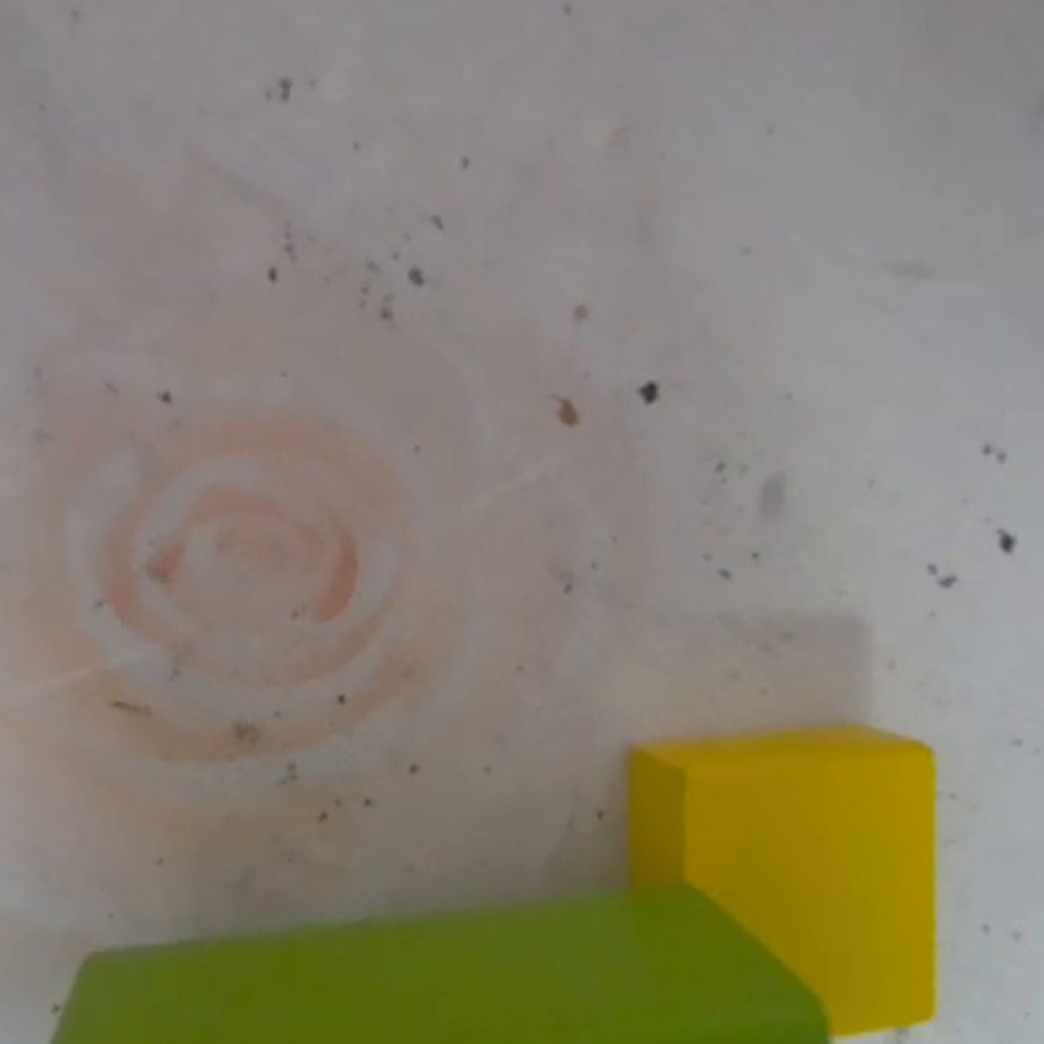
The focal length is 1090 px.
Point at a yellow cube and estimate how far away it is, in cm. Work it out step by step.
Pixel: (784, 821)
Opposite edges: (634, 882), (933, 878)
Span in pixels = sqrt((933 - 634)**2 + (882 - 878)**2) = 299 px
Physical span ~ 3.3 cm
Depth = focal length * physical span / span in pixels = 1090 * 3.3 / 299 = 12.0 cm
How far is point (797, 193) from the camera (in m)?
0.130
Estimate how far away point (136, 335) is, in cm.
11.4
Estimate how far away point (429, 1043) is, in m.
0.083
